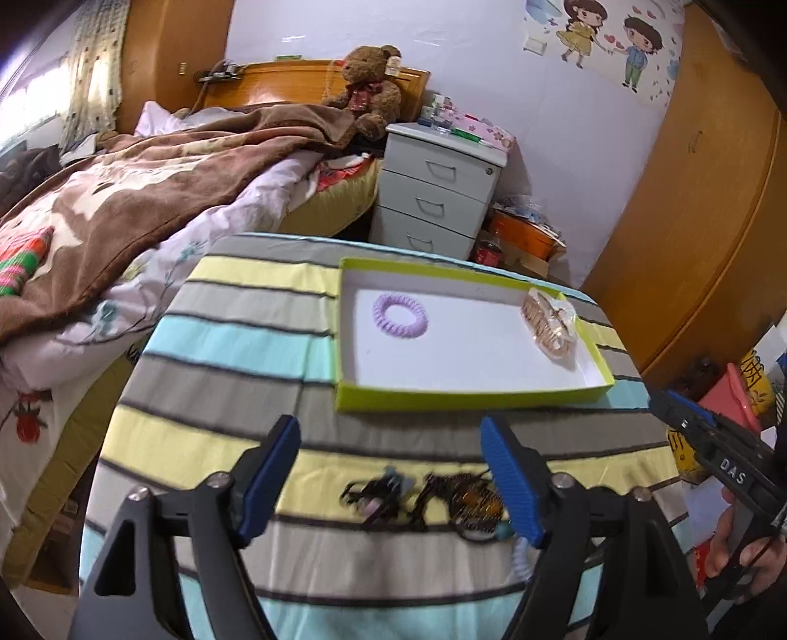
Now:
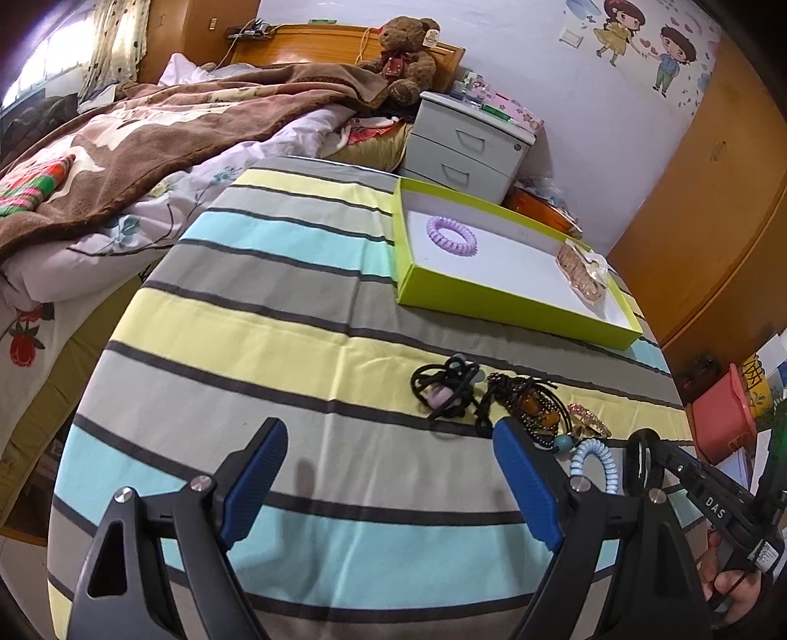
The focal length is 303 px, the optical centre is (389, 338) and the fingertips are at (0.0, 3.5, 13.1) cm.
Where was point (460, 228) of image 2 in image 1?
[410, 302]
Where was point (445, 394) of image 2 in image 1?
[374, 505]
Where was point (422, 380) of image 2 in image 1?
[352, 495]
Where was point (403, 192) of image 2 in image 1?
[345, 276]
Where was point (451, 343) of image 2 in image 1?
[390, 445]
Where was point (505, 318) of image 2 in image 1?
[450, 407]
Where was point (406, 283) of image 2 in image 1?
[340, 395]
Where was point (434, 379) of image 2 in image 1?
[363, 493]
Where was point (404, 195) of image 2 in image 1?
[345, 280]
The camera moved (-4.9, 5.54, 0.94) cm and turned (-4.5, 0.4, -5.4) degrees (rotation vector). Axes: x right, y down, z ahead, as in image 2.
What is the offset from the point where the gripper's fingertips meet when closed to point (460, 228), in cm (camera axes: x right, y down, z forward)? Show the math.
Match in image 1: (410, 302)
Lens distortion: too large to triangulate
Depth by eye ≈ 28.8 cm
Right of the camera ≈ 7.3 cm
Down from the camera ≈ -11.3 cm
From the fingertips = (right, down, depth) - fingertips = (7.3, -11.3, 28.8) - (0.0, 3.5, 13.1) = (7.3, -14.8, 15.7) cm
Between the fingers? no
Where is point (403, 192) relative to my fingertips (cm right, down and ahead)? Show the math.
Match in image 1: (345, 276)
Lens distortion: too large to triangulate
Depth by eye ≈ 28.4 cm
Right of the camera ≈ 1.5 cm
Down from the camera ≈ -14.9 cm
From the fingertips = (right, down, depth) - fingertips = (1.5, -14.9, 28.4) - (0.0, 3.5, 13.1) = (1.5, -18.4, 15.3) cm
Between the fingers? no
